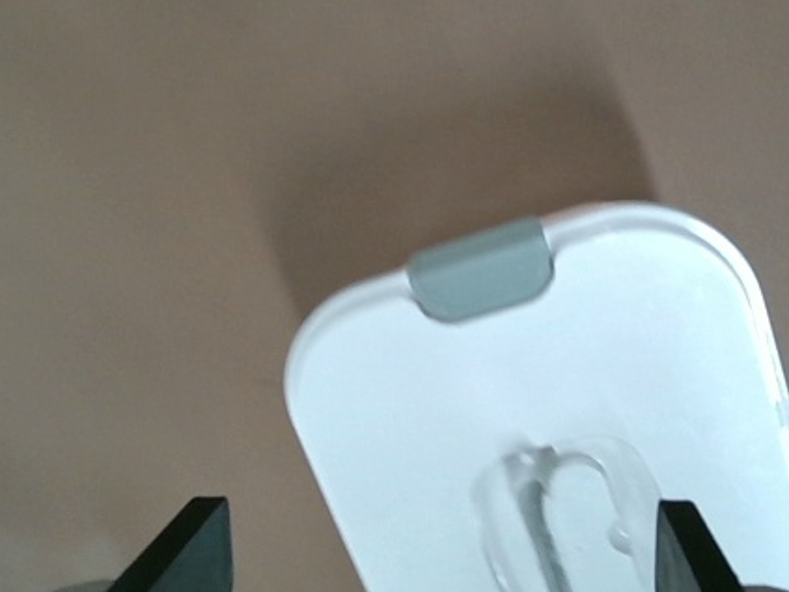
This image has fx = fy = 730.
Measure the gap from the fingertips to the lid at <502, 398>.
18.6 centimeters.
